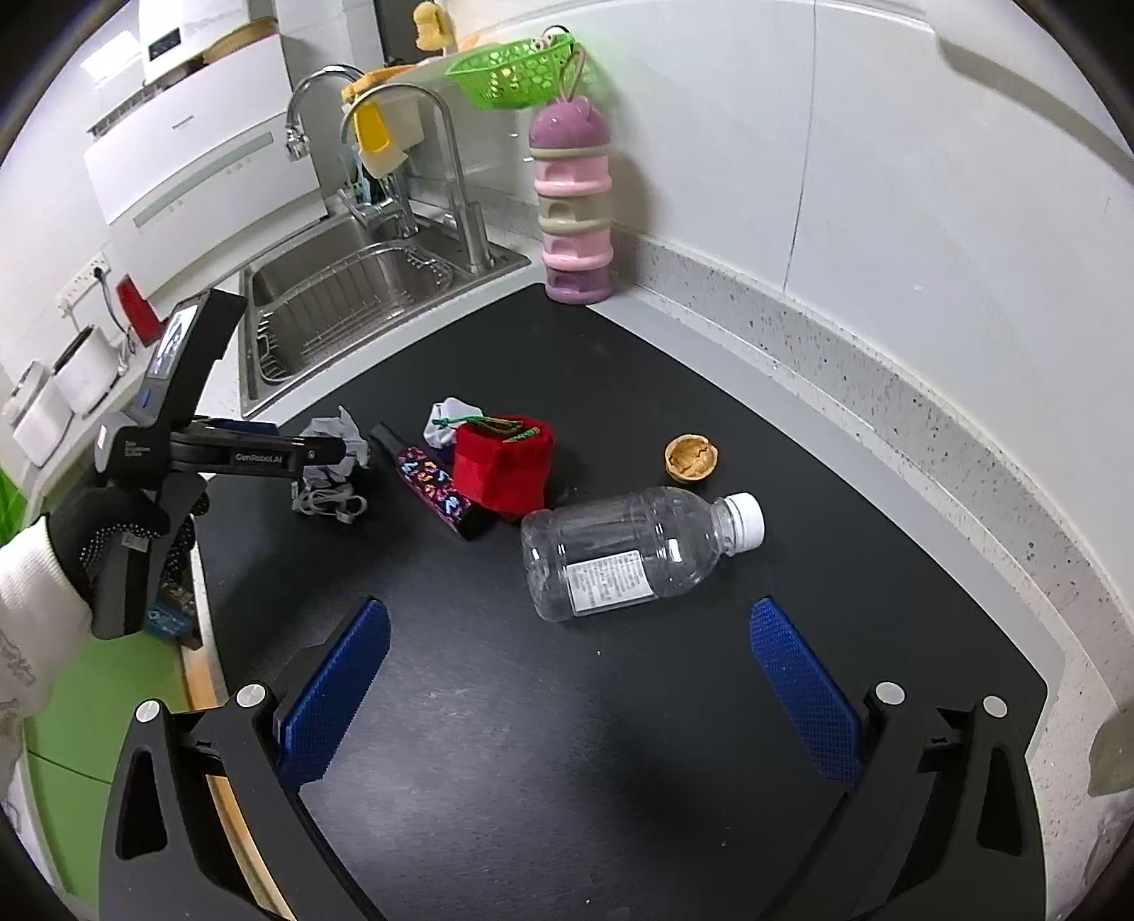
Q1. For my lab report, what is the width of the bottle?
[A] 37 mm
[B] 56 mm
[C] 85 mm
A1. [B]

